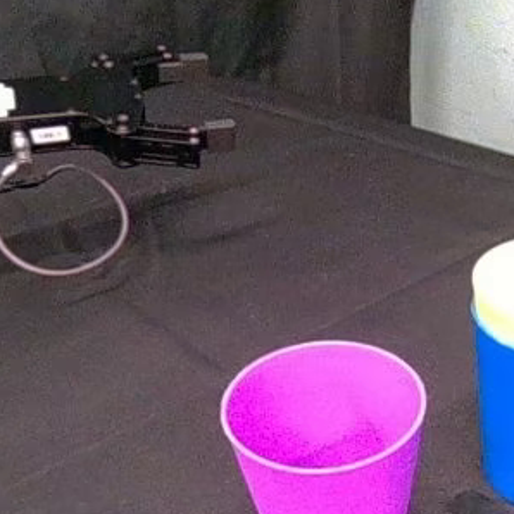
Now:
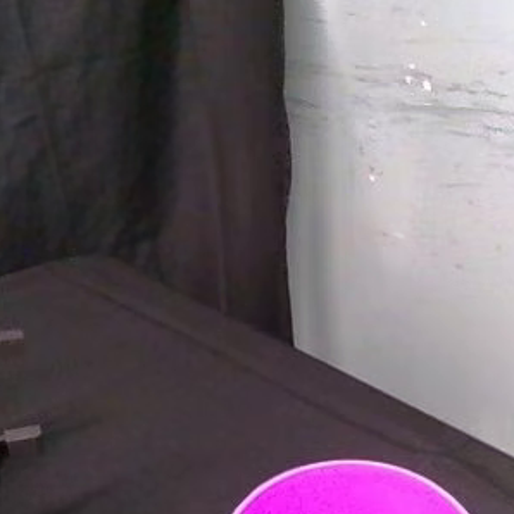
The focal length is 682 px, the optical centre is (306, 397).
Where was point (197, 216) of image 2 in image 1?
[317, 39]
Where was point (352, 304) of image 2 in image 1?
[465, 133]
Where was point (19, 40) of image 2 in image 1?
out of view
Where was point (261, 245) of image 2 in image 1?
[380, 66]
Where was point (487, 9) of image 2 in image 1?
out of view
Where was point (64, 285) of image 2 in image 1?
[198, 96]
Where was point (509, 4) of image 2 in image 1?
out of view
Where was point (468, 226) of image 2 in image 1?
out of view
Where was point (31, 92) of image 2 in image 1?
out of view
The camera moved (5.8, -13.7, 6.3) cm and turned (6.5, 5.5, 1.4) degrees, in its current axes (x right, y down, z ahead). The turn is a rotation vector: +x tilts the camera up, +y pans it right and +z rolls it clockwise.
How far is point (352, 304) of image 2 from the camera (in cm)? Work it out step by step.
Match in image 1: (465, 133)
Lens distortion: small
Corrected for the turn = (465, 133) rotated by (-6.5, -5.5, -1.4) degrees = (388, 219)
Shift in y = 219 − 304 = -85 px
Pixels from centre = 219 − 397 = -178 px
Depth = (focal length × move down − pixels from centre × move ahead) / shift = (682 × (-13.7) − (-178) × 6.3) / (-85) = (-9343.4 − (-1121.4)) / (-85) = -8222 / (-85) = 96.7 cm
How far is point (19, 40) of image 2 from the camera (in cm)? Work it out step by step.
Match in image 1: out of view, so can't triangulate
Estimated depth ≈ 68.6 cm
